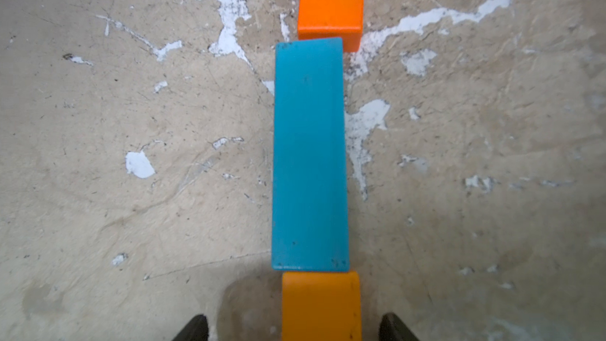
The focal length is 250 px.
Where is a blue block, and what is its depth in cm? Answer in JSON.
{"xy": [310, 207], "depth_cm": 9.5}
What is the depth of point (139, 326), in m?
0.11
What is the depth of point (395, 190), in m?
0.11
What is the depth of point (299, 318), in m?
0.09
